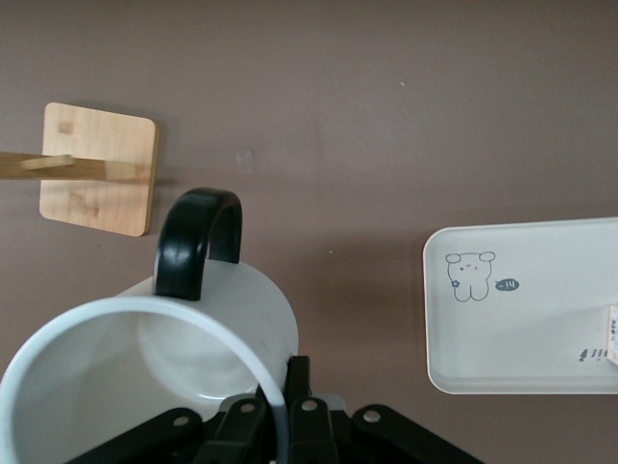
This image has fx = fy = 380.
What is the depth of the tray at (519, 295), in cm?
49.5
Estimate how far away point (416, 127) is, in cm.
45.5
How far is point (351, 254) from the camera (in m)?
0.487
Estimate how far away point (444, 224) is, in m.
0.466
